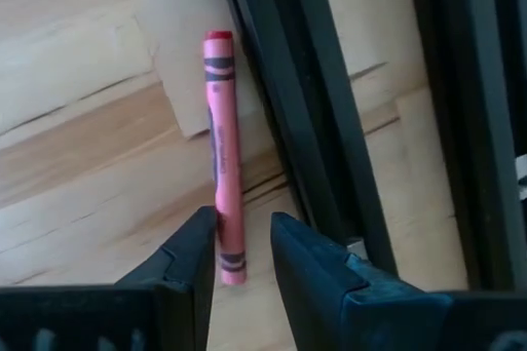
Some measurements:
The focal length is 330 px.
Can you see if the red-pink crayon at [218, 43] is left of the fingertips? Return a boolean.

true

